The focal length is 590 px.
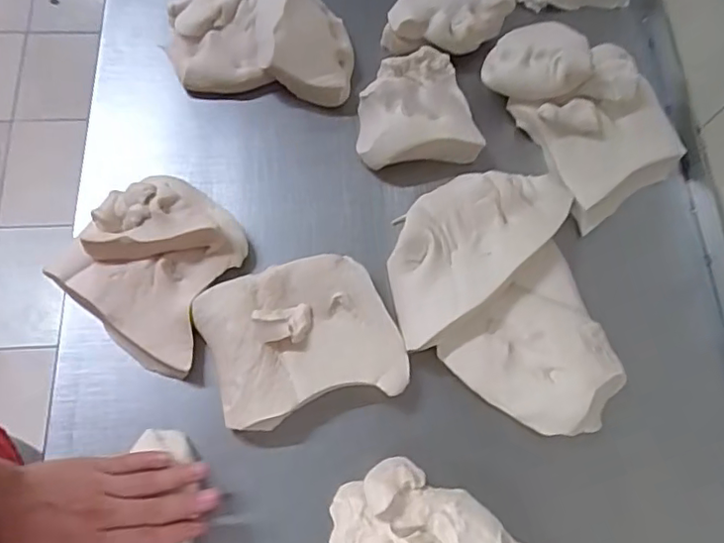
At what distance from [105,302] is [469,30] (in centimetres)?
44.0

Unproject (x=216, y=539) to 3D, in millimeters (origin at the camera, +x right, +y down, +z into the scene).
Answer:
(-116, 214, 469)

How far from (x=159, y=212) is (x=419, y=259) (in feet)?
0.764

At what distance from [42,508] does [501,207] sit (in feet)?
1.475

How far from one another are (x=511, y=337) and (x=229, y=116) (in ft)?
1.178

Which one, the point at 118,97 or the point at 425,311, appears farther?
the point at 118,97

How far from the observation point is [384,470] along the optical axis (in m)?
0.472

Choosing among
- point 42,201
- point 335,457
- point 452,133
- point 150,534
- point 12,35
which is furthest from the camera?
point 12,35

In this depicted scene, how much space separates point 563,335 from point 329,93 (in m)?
0.323

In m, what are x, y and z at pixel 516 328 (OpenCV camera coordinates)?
(0.134, 0.049, 0.507)

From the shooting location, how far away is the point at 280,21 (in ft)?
1.858

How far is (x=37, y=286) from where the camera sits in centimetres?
136.4

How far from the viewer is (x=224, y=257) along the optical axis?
0.532 m

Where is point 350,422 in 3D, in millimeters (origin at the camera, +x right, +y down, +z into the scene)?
(-10, 131, 509)

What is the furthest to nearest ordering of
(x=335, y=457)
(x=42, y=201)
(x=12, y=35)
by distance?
(x=12, y=35)
(x=42, y=201)
(x=335, y=457)

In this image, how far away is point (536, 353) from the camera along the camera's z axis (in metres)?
0.501

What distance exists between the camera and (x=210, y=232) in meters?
0.517

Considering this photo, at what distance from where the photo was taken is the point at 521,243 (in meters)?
0.525

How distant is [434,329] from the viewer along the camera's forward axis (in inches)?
20.08

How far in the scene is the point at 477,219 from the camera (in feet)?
1.785

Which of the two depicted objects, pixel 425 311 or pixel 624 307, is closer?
pixel 425 311

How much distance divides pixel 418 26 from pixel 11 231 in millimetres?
1246

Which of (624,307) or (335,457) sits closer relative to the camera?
(335,457)
